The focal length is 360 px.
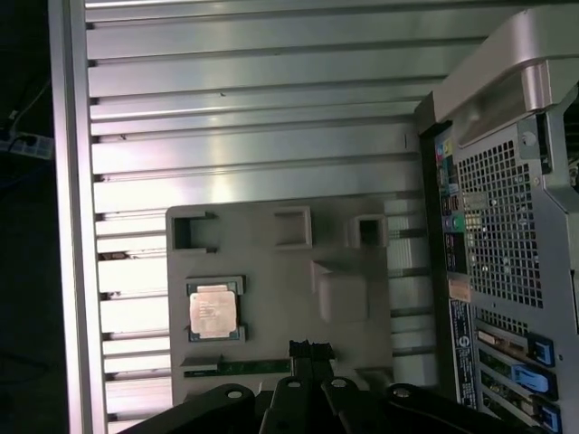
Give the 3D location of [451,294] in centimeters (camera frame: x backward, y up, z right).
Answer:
(-33.8, -6.9, 15.5)

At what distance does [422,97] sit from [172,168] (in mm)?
269

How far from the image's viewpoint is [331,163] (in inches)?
14.48

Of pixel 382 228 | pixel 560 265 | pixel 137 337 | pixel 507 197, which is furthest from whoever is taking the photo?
pixel 137 337

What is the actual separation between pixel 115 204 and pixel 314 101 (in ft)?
0.747

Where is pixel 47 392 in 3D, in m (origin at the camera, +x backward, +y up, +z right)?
(-1.142, -0.554, -0.781)

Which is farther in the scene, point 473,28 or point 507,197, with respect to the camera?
point 473,28

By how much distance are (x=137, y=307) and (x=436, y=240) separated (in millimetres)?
303

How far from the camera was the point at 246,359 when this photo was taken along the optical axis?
1.148 feet

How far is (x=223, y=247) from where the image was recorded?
353 mm

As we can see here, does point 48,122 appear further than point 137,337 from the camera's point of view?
Yes

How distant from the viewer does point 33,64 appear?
1.183 m

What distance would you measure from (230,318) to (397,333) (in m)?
0.168

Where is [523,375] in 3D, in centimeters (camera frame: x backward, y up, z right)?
(-23.3, -10.2, 15.4)

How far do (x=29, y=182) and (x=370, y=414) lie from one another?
1388mm

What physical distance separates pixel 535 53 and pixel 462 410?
0.204 metres

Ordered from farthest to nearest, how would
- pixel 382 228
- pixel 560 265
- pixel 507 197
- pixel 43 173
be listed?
1. pixel 43 173
2. pixel 382 228
3. pixel 507 197
4. pixel 560 265

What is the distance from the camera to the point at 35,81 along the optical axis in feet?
3.872

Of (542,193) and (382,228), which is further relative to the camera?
(382,228)

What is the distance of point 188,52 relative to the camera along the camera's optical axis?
36.7 centimetres

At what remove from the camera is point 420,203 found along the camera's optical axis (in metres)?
0.366

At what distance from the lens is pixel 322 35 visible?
0.372 m

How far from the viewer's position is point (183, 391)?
345mm
